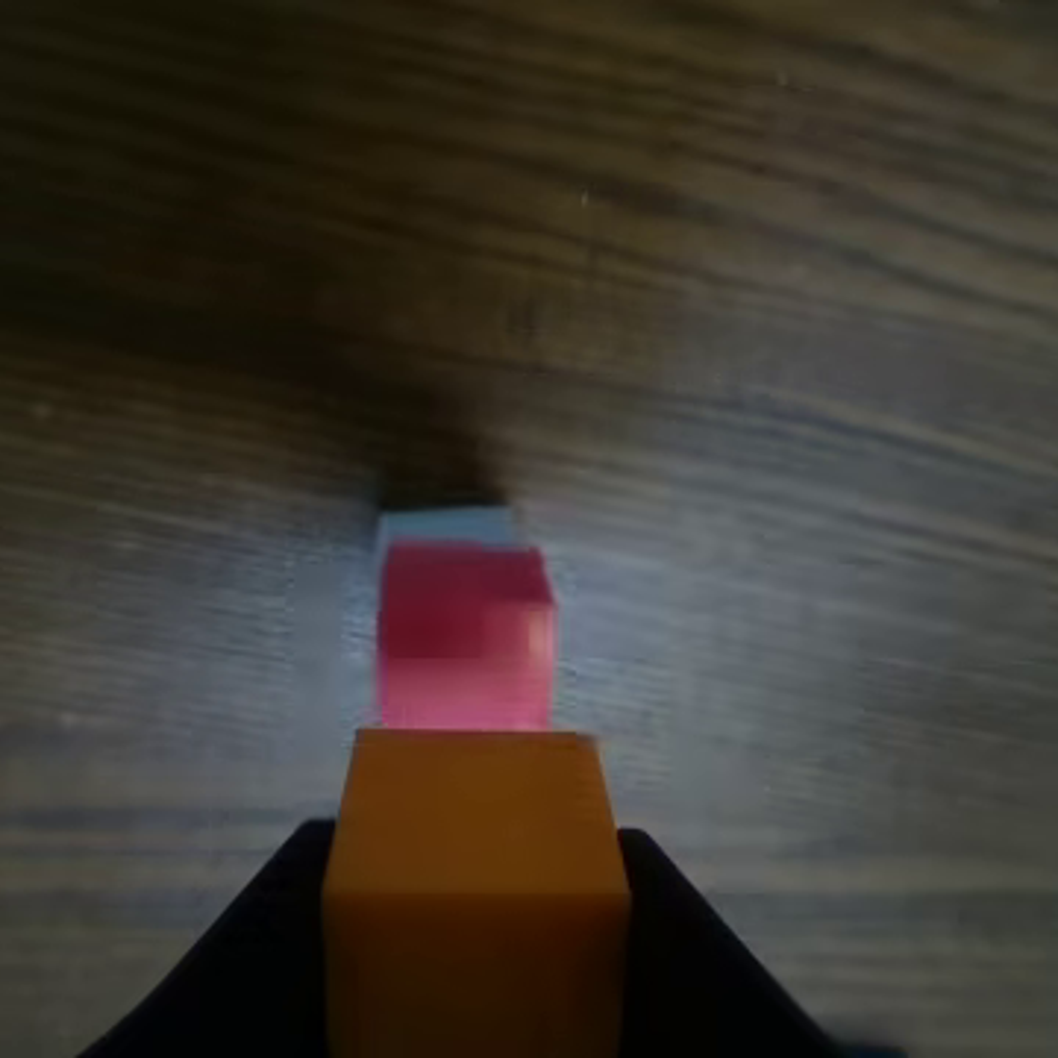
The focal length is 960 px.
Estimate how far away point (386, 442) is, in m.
0.180
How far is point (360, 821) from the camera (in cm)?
8.8
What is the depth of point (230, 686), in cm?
19.4
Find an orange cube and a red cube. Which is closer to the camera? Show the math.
Orange cube: at (477, 877), depth ≈ 8.1 cm
Red cube: at (465, 636), depth ≈ 13.7 cm
Comparison: 8.1 < 13.7
Answer: orange cube
